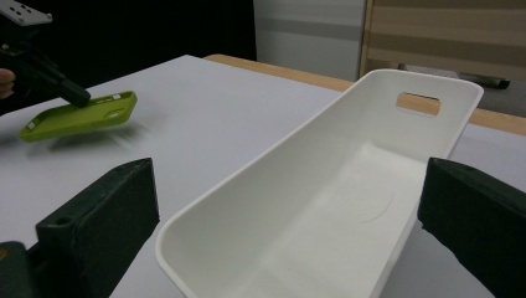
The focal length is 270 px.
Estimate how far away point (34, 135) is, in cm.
36.2
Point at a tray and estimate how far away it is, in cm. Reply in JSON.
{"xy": [294, 232], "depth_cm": 23.5}
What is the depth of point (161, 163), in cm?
34.0
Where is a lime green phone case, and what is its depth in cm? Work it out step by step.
Location: (65, 121)
Endpoints: (20, 131), (135, 104)
Apparent size = sqrt((135 - 20)^2 + (131 - 104)^2) = 118 px
Real size: about 15.8 cm
Depth = focal length * real size / apparent size = 270 * 15.8 / 118 = 36.2 cm
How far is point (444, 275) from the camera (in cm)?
19.6
